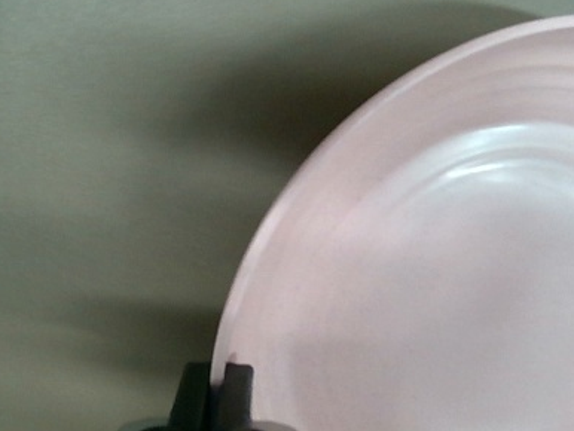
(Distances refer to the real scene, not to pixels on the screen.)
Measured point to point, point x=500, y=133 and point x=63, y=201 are 5.3 inches apart.
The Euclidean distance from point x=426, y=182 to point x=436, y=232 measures 0.7 inches.
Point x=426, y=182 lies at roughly 6.3 inches from the camera.
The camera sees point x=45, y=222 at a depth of 7.3 inches.
